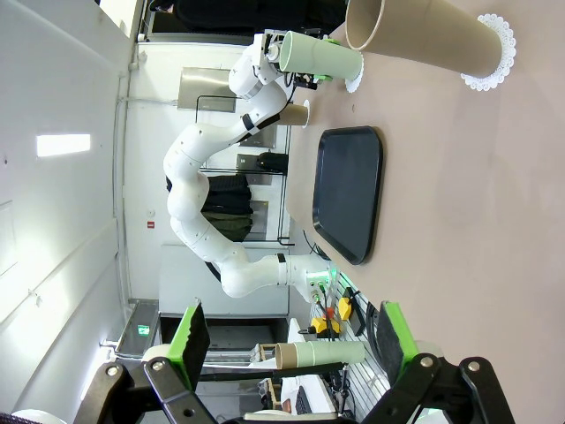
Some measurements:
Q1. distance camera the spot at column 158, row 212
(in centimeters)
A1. 398.4 cm

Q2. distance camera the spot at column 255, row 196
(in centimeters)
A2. 450.7 cm

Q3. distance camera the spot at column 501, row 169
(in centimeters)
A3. 27.5 cm

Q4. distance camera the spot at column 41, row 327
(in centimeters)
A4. 183.2 cm

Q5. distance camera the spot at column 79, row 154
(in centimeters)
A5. 252.4 cm

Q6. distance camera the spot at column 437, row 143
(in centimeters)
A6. 38.0 cm

